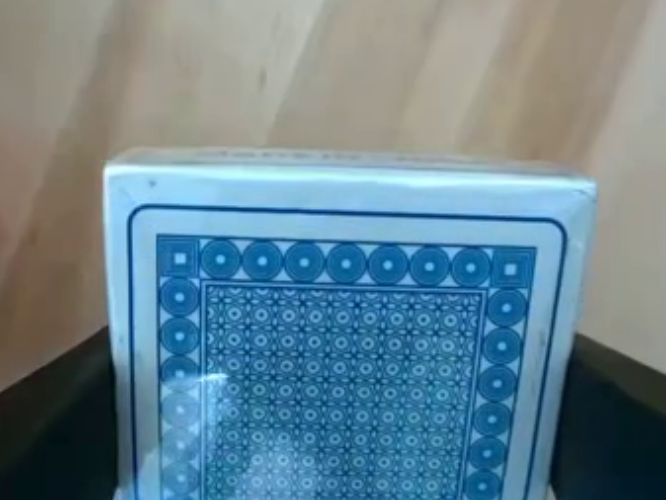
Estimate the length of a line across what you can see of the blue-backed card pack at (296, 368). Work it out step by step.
Physical size ~ 6.4 cm
Edges: (113, 368), (566, 368)
Apparent size = 566 - 113 = 453 px
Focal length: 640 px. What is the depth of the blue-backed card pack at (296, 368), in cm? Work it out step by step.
Depth = focal length * physical size / apparent size = 640 * 6.4 / 453 = 9.0 cm
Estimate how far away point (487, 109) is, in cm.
16.7
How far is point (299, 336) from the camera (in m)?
0.088
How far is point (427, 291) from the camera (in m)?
0.086
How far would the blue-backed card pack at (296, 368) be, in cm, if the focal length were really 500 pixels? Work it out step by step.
Depth = focal length * physical size / apparent size = 500 * 6.4 / 453 = 7.1 cm
